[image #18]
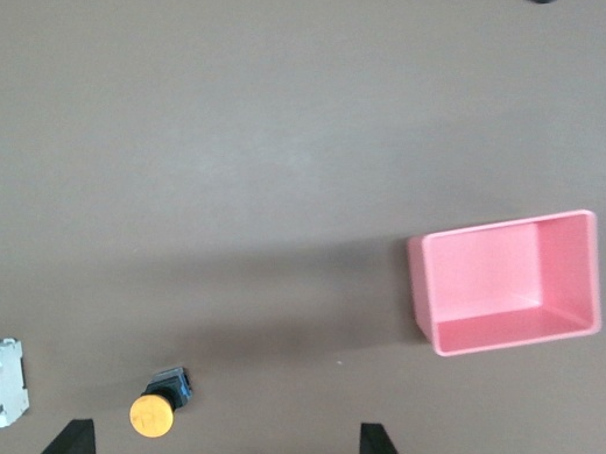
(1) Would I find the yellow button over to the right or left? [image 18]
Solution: Left.
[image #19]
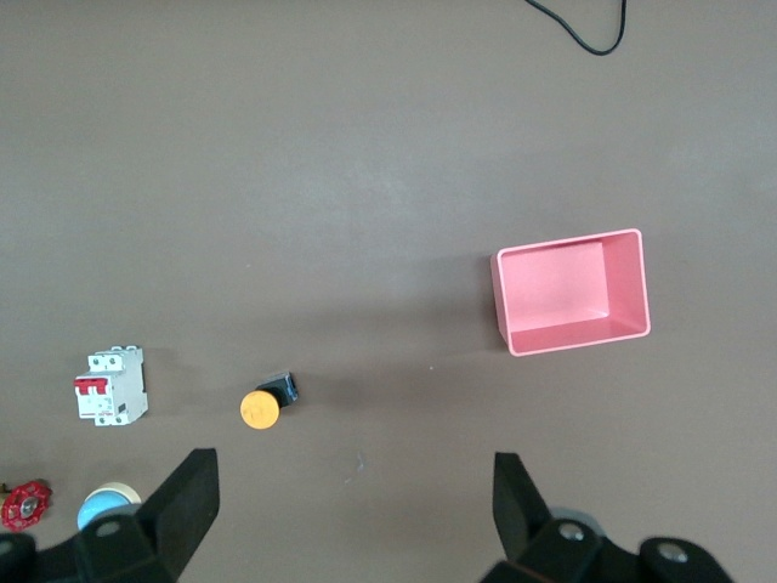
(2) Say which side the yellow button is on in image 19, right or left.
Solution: Left.
